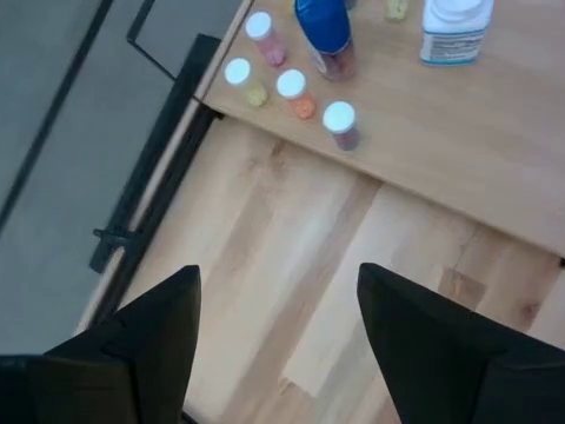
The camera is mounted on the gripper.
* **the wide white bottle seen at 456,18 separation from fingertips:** 29.3cm
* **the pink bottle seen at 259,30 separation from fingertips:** 32.6cm
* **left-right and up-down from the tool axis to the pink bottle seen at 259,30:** 0.4cm to the right, 9.9cm up
